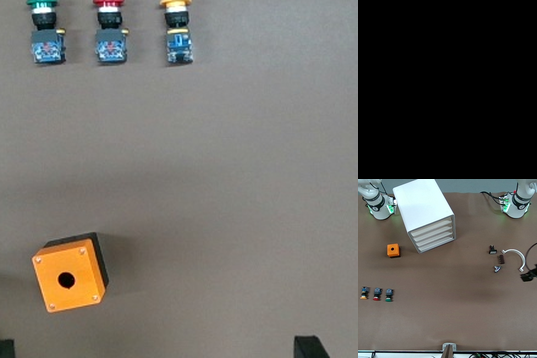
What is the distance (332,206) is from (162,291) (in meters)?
0.264

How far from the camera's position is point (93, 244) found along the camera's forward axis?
639mm

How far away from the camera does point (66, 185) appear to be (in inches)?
25.55

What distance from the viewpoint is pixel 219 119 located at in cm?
62.2

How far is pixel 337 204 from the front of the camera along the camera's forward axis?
636mm

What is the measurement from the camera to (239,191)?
25.16 inches

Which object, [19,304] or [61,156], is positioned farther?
[19,304]

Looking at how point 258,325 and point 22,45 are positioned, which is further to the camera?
point 258,325

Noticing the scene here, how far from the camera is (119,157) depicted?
2.095 feet

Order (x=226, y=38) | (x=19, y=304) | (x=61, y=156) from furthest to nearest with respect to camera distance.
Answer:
(x=19, y=304)
(x=61, y=156)
(x=226, y=38)

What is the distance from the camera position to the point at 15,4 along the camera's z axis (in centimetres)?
60.6

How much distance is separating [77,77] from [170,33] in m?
0.138

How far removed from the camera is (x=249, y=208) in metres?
0.643

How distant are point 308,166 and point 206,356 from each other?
311 mm

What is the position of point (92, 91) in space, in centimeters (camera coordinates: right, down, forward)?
(-11.4, -11.6, 62.3)

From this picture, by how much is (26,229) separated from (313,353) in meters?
0.587

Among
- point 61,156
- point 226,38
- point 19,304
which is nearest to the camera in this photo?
point 226,38

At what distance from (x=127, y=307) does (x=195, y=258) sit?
122 millimetres

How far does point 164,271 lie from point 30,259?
191 mm

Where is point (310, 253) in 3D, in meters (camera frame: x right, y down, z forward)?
(0.182, 0.103, 0.651)

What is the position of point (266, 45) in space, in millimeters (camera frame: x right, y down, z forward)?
(113, -171, 602)

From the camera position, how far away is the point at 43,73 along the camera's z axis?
62.2 centimetres

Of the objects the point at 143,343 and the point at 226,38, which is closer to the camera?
the point at 226,38
